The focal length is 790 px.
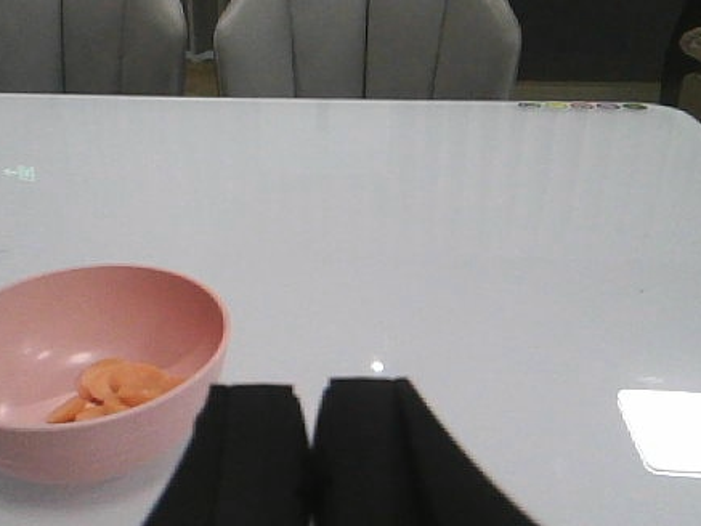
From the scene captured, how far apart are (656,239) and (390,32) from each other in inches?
31.75

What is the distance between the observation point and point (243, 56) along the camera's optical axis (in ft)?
4.04

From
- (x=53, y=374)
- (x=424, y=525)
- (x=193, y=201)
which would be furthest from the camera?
(x=193, y=201)

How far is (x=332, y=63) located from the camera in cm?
132.1

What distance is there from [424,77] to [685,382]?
0.93m

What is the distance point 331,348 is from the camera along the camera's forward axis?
462 millimetres

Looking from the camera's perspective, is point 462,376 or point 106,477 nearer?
point 106,477

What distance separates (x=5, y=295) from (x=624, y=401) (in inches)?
13.03

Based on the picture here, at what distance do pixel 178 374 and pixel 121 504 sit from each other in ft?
0.27

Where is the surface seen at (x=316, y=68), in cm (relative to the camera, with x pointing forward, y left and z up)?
(131.5, 5.6, 32.8)

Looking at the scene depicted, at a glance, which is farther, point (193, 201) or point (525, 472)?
point (193, 201)

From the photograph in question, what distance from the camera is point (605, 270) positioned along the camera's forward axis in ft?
1.83

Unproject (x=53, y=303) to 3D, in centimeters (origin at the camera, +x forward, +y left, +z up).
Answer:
(42.6, 16.3, -2.3)

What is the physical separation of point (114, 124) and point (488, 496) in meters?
0.79

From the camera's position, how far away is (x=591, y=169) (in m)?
0.73

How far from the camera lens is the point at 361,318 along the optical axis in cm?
49.3

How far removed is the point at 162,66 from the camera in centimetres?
125.9

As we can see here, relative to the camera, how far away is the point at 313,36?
1.30 m

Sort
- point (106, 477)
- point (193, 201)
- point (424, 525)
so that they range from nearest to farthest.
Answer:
point (424, 525) → point (106, 477) → point (193, 201)

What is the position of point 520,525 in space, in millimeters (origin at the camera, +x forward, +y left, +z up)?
(88, -18, -28)

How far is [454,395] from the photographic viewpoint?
1.406ft

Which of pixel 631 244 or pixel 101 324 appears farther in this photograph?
pixel 631 244

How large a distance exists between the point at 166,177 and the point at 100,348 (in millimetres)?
287
